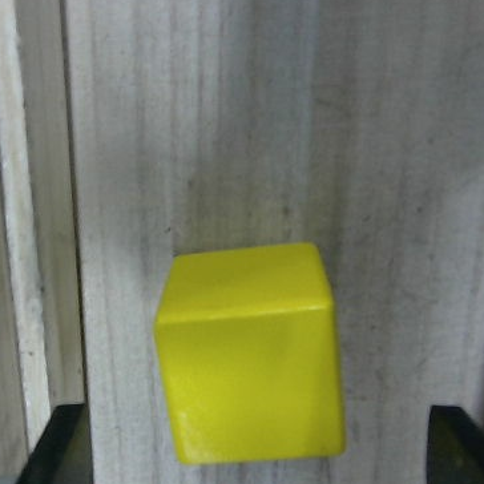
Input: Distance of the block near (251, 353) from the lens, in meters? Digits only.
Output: 0.170
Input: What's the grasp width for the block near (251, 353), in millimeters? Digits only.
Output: 49
